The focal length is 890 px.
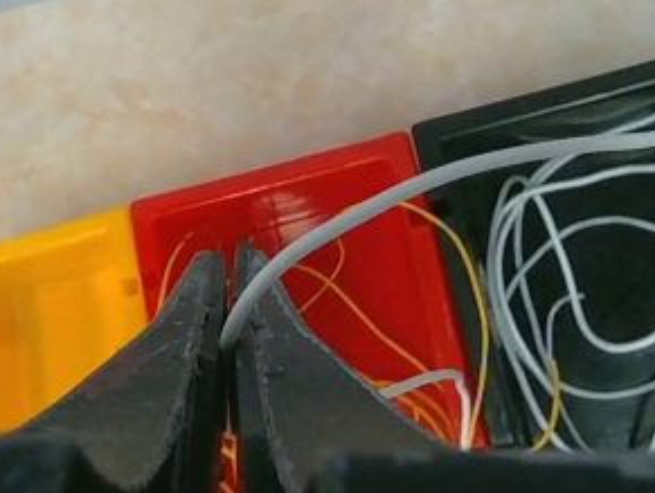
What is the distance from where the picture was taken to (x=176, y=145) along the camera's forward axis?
0.45 metres

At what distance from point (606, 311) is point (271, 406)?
0.33 m

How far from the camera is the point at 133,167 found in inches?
17.91

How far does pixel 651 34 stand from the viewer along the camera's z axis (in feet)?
1.31

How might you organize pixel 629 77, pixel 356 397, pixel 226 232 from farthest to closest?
pixel 226 232 → pixel 629 77 → pixel 356 397

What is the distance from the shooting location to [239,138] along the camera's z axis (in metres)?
0.44

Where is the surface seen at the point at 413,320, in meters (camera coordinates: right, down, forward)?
(0.038, 0.033, 0.408)

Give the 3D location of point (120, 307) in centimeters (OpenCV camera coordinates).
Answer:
(-10.5, 3.0, 44.5)

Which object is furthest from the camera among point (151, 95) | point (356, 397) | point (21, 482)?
point (151, 95)

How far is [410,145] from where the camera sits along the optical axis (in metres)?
0.34

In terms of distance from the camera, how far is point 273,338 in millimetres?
104

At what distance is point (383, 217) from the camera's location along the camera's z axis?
414mm

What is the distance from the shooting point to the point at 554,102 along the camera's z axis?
32.8cm

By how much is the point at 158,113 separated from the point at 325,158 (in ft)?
0.47

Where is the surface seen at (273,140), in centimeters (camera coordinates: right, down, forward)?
(-2.7, -5.3, 43.8)

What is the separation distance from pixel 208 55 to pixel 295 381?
1.252 ft

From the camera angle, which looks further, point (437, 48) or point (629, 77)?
point (437, 48)

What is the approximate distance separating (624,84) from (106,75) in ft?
0.89

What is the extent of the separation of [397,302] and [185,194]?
4.44 inches

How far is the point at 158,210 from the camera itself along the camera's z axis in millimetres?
362

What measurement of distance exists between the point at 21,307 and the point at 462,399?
0.24 m

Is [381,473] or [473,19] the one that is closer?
[381,473]

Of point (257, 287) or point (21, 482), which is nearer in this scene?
point (21, 482)
